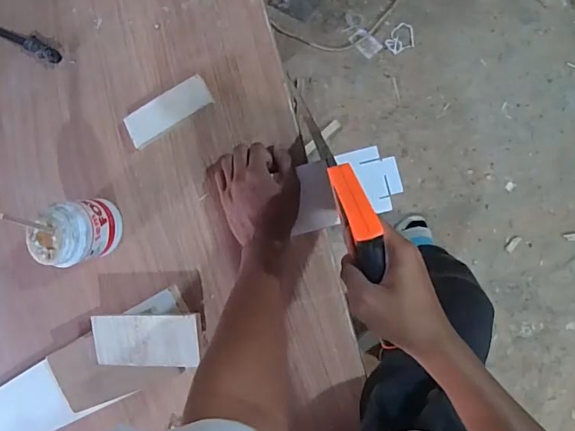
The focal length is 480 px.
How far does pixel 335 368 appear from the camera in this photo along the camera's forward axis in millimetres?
596

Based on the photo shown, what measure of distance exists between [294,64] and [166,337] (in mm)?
1005

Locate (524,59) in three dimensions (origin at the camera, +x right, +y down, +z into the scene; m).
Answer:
(0.681, -0.498, 1.239)

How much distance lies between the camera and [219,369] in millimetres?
345

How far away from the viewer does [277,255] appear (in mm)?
508

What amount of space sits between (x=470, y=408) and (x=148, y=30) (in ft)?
2.002

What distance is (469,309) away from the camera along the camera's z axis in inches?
26.57

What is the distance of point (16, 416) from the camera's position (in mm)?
653

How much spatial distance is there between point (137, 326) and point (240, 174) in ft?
0.768

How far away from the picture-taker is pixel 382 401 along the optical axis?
1.609ft

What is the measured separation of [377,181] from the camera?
561 mm

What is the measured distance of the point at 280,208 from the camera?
543 mm

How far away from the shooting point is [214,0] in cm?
59.6

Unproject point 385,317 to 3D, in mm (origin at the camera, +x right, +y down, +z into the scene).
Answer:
(77, 80, 360)

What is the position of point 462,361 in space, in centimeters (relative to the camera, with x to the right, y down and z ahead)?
(14.0, 11.4, 34.7)
